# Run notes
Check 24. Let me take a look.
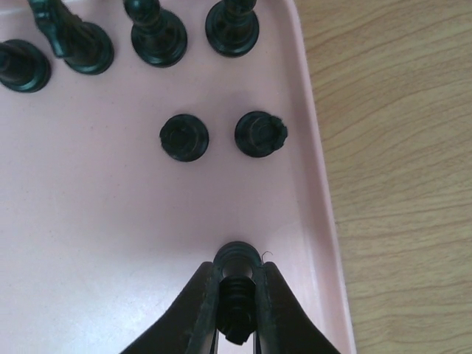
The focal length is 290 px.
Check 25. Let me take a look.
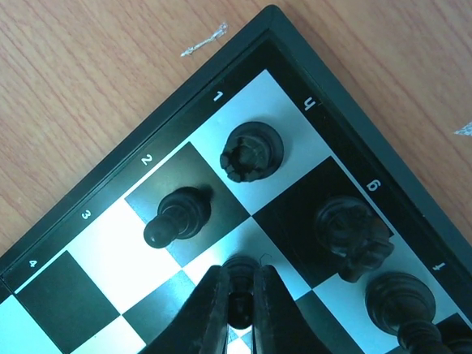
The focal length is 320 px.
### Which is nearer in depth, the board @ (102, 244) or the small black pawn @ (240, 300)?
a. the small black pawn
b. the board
a

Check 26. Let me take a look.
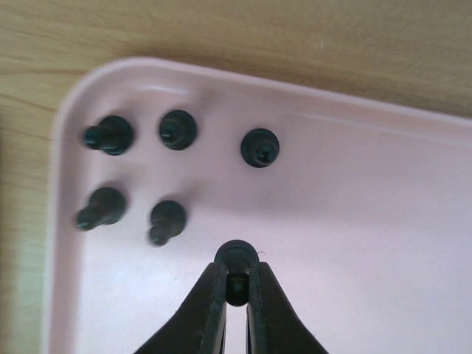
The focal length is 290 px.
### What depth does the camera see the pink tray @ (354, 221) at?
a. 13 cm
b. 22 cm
a

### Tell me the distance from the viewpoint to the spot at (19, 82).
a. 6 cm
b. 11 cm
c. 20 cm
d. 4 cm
b

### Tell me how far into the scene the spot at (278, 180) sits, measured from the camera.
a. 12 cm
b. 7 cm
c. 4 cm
a

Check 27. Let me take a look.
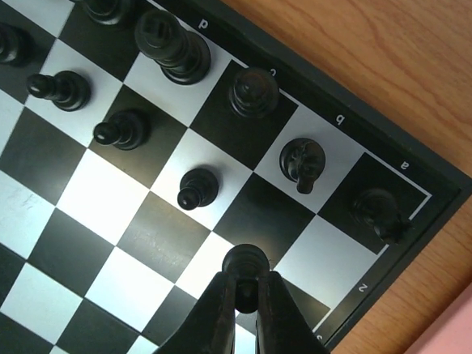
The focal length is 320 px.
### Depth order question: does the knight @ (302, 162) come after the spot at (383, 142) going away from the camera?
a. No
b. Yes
a

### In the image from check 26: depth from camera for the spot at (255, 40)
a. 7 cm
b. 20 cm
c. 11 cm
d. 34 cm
c

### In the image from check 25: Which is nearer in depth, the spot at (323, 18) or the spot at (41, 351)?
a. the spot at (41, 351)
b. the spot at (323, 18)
b

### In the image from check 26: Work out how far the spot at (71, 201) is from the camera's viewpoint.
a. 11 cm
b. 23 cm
a

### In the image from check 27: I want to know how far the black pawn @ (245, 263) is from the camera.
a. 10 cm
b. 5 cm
a

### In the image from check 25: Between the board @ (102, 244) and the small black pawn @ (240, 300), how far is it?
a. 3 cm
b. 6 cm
b

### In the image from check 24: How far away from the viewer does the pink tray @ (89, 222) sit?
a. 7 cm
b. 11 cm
b

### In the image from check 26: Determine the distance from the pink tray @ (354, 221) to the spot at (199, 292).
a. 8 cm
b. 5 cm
a

